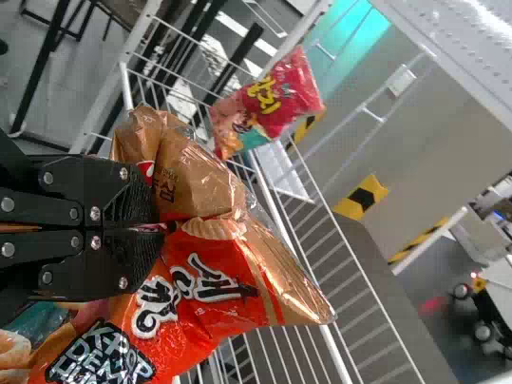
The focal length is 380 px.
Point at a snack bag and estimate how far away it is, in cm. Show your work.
Location: (250, 118)
Opposite edges: (214, 137), (312, 76)
Span in the image = sqrt((312 - 214)^2 + (137 - 76)^2) = 115 px
True span: about 20.0 cm
Distance from the camera = focal length * true span / span in the image = 380 * 20.0 / 115 = 66.1 cm
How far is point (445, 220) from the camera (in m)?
2.237
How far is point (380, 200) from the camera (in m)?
1.840
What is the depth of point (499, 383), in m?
0.372
